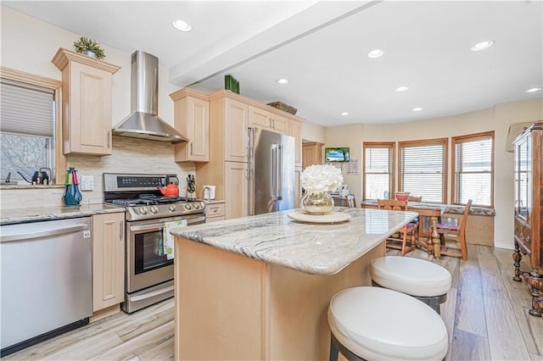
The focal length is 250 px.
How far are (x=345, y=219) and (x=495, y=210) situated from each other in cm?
446

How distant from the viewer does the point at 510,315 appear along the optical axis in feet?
7.00

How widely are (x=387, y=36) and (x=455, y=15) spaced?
20.1 inches

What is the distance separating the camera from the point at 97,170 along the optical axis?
8.30 ft

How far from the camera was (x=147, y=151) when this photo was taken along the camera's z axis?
9.62 ft

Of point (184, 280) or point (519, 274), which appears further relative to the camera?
point (519, 274)

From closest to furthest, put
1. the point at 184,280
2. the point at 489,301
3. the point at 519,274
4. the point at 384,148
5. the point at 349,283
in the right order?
1. the point at 184,280
2. the point at 349,283
3. the point at 489,301
4. the point at 519,274
5. the point at 384,148

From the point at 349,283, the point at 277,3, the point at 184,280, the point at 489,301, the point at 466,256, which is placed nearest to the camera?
the point at 184,280

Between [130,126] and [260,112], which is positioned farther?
[260,112]

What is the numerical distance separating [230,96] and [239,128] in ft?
1.35

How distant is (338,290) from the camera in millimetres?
1456

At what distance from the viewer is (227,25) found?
2291 millimetres

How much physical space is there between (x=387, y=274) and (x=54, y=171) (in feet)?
9.46

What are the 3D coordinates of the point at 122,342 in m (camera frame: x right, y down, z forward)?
(-1.07, 1.16, 1.78)

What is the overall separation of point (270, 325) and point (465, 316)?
7.12ft

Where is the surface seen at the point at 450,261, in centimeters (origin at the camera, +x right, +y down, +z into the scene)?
(262, 118, 362)

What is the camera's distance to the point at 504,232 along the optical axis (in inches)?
165

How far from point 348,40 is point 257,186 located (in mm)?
1953

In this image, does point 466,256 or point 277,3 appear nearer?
point 277,3

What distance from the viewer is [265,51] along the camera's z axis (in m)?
2.41

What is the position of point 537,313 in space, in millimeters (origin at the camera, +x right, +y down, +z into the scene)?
(2281, 1146, 2127)

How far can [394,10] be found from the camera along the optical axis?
1978 millimetres

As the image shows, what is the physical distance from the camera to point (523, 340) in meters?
1.82
